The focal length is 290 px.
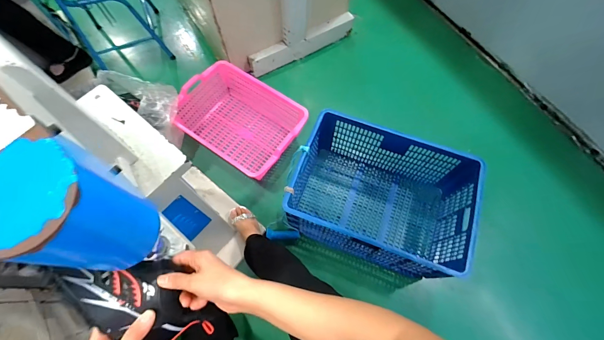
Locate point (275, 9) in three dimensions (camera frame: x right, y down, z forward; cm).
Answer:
(-10.7, -66.2, 121.2)

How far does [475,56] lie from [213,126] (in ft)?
3.924

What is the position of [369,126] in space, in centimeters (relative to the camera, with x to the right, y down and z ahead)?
(24.5, -15.8, 106.9)

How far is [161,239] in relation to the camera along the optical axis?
1.414 feet

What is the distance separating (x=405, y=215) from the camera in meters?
1.168

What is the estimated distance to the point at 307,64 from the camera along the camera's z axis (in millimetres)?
1488

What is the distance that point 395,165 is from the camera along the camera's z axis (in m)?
1.185

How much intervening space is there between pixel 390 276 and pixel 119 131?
3.220ft

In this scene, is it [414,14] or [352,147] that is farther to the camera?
[414,14]

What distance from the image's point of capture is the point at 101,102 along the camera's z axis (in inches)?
24.16

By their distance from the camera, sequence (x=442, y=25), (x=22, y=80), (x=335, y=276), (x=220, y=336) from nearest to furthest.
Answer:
(x=22, y=80), (x=220, y=336), (x=335, y=276), (x=442, y=25)

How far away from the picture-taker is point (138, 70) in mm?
1409

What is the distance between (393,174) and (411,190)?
0.096 metres

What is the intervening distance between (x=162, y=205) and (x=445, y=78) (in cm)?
138.9

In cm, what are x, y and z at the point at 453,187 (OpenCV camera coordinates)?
(53.6, 6.3, 103.9)

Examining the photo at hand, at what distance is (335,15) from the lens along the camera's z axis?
1367 millimetres

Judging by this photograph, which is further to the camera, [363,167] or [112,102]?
[363,167]

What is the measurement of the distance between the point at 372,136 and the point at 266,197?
48.6 centimetres

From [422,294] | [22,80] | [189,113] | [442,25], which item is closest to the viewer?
[22,80]

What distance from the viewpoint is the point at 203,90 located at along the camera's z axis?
1270 mm

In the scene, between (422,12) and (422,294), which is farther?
(422,12)

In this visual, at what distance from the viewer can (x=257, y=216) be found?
1.186m

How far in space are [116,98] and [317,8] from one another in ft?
3.336
